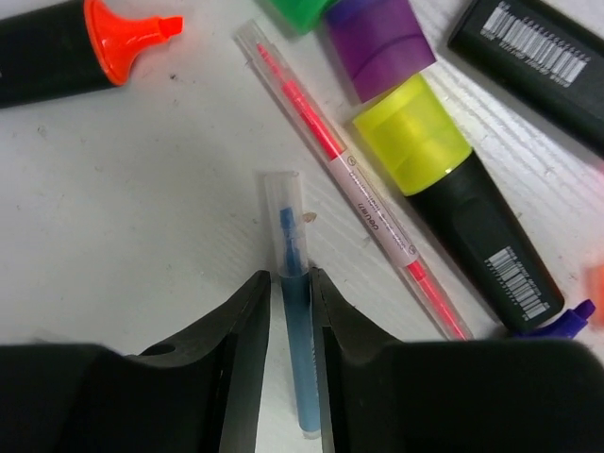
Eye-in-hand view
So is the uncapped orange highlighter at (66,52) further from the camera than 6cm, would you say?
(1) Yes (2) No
(1)
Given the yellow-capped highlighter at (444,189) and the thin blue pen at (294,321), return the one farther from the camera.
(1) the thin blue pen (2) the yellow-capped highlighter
(1)
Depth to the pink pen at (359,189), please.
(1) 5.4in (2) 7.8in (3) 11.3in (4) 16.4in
(1)
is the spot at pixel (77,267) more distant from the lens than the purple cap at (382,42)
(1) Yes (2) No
(1)
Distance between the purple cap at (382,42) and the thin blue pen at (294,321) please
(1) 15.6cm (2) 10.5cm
(2)
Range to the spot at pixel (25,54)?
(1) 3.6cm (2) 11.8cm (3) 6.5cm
(2)
